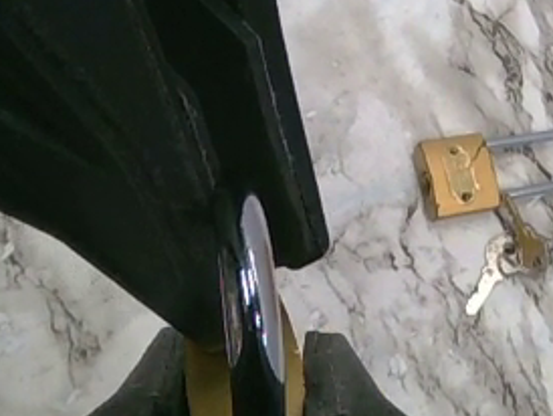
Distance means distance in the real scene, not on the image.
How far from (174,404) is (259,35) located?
0.048 metres

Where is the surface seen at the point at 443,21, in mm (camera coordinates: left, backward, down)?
(-67, -323, -75)

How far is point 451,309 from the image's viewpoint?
29.3cm

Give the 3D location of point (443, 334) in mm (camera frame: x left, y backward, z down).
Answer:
(-61, -290, 47)

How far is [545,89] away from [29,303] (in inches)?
8.49

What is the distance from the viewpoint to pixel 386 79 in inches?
12.30

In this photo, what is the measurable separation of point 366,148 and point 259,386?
212 mm

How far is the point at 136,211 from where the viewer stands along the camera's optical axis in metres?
0.097

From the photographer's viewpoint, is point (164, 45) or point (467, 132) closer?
point (164, 45)

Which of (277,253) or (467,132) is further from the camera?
(467,132)

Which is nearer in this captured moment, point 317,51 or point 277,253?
point 277,253

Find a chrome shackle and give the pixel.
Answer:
[255, 320]

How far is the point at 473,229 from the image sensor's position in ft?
0.992

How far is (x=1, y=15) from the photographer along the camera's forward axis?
2.73 inches

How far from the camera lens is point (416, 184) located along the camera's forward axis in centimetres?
30.3

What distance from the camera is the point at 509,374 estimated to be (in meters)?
0.290

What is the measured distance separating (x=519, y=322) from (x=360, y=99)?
0.104 m

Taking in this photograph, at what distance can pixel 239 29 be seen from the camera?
8.9 cm
